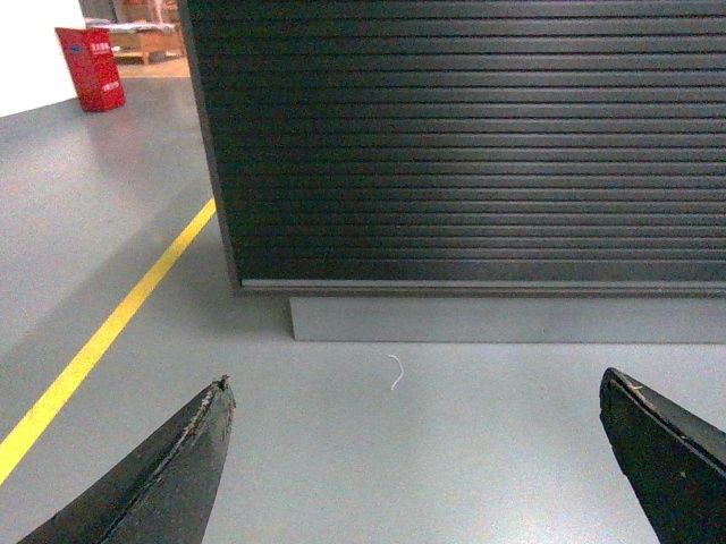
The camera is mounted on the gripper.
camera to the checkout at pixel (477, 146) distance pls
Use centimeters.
72.6 centimeters
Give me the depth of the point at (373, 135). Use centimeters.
72.1 centimeters
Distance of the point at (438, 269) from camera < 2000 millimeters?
yes
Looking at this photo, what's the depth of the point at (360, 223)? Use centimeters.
79.5 centimeters
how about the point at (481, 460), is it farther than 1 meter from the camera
no
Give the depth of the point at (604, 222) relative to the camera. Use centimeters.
78.4 centimeters
